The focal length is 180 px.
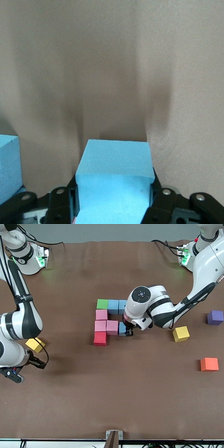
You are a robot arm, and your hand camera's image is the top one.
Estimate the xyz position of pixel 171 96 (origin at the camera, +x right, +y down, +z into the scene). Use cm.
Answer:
(5.6, -1.5, 16.7)

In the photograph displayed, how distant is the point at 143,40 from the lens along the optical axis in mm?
158

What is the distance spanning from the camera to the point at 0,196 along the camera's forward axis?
177 millimetres

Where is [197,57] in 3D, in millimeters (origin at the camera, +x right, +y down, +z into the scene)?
(76, -49, 155)

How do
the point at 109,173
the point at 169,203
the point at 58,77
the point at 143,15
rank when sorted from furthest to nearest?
the point at 58,77 > the point at 143,15 > the point at 109,173 > the point at 169,203

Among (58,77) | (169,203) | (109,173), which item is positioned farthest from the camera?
(58,77)

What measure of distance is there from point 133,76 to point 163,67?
28 mm

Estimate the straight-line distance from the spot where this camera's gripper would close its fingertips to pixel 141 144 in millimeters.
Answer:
41

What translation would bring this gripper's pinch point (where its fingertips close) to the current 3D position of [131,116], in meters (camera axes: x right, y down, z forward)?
(0.015, -0.060, 0.012)

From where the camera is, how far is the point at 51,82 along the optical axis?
0.18m

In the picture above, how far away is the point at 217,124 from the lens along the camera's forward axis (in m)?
0.17

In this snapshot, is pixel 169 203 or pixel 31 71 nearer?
pixel 169 203

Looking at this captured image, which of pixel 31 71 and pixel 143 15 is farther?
pixel 31 71

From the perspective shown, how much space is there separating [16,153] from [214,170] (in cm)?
20.7

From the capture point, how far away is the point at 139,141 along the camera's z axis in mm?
182

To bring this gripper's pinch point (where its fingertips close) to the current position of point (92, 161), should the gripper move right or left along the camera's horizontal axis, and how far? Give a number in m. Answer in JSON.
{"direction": "left", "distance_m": 0.019}

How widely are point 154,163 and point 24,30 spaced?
6.98 inches

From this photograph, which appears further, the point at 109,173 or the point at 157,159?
the point at 157,159

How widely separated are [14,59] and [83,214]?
5.81 inches

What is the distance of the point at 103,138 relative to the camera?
0.18m

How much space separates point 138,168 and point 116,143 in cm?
4.1

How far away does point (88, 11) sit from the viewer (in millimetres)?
157

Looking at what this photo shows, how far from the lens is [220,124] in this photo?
167mm

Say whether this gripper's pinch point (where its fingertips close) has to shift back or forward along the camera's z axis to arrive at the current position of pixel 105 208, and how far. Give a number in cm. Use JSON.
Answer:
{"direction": "back", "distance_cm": 3.4}

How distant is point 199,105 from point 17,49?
0.18 m

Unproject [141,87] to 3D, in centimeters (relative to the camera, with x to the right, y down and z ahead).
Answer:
(2.7, -2.3, 16.8)

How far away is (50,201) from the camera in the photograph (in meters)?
0.11
